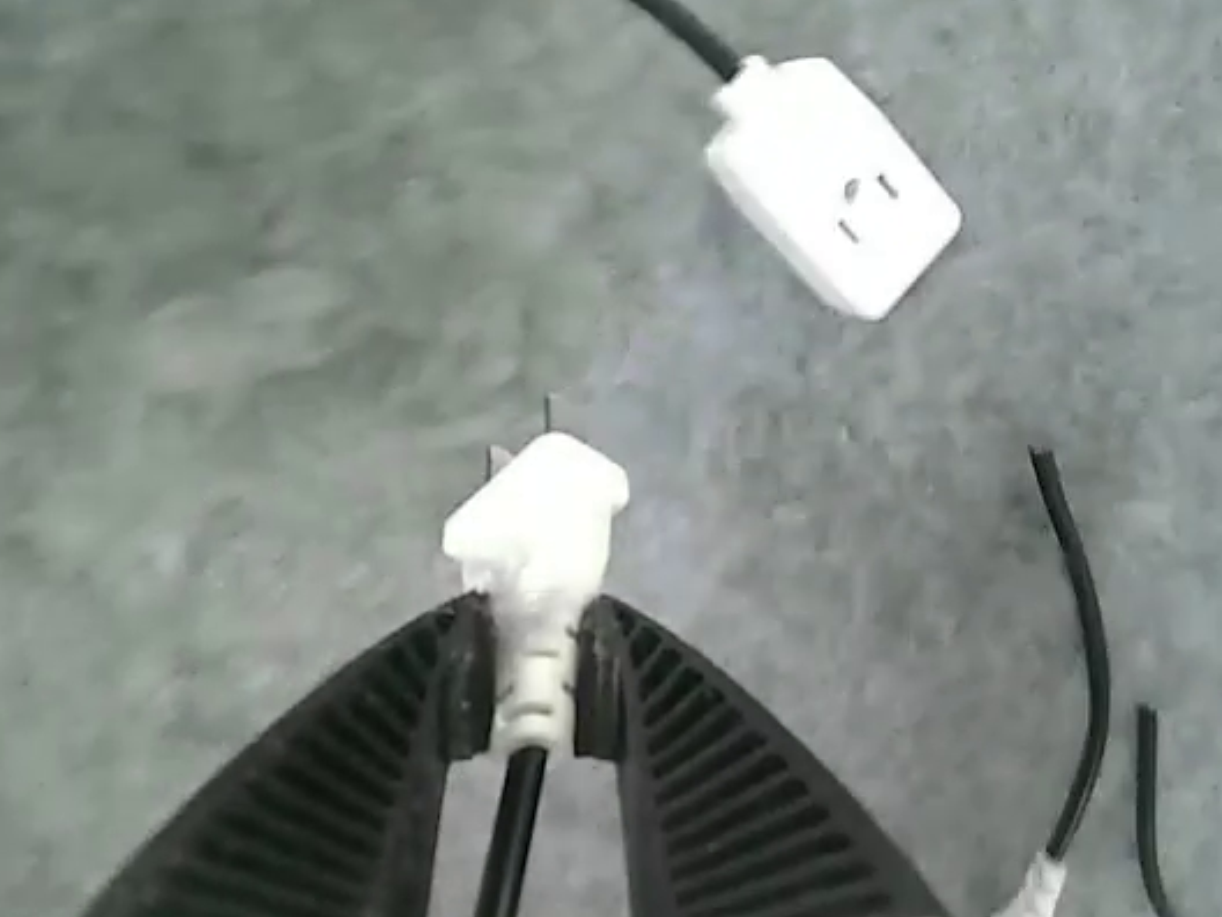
narrower than 7 centimetres, the white plug seen at x=811, y=160? Answer yes or no. Yes.
